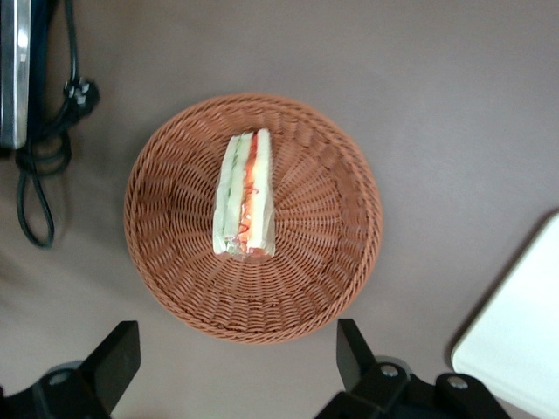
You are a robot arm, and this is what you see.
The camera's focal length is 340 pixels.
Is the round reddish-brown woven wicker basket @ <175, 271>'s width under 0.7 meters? yes
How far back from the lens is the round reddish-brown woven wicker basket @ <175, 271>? Its depth is about 42.7 centimeters.
